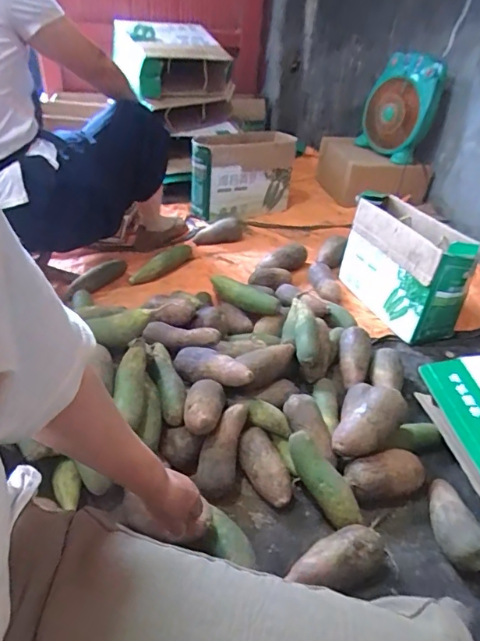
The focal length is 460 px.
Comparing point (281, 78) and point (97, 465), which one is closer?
point (97, 465)

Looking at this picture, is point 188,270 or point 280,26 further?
point 280,26

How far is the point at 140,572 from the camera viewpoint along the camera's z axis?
31.8 cm

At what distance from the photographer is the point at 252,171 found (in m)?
1.481

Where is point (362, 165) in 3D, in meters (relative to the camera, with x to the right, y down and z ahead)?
(0.428, -0.540, 1.620)

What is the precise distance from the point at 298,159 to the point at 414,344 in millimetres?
1088

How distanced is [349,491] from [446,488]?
0.620 feet

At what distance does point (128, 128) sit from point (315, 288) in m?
0.622

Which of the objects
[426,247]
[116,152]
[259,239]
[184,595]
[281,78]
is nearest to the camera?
[184,595]

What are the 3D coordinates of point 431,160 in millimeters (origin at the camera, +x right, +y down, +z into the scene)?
(742, -621, 1802)

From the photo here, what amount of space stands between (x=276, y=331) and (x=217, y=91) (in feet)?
2.861

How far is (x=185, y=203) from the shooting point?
60.71 inches

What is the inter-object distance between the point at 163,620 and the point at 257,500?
0.562 m

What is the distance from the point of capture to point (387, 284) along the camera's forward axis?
1199 mm

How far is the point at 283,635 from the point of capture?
24.9cm

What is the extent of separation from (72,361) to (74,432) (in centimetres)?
12.1

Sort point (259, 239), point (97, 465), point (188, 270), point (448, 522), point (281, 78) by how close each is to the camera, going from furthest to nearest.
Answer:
point (281, 78) → point (259, 239) → point (188, 270) → point (448, 522) → point (97, 465)

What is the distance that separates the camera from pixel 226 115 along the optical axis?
5.068 feet

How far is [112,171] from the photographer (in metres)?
1.224

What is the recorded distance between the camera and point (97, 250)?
4.651ft

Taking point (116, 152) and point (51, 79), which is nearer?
point (116, 152)

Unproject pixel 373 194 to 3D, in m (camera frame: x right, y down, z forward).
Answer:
(0.356, -0.335, 1.237)

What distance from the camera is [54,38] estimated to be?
963mm
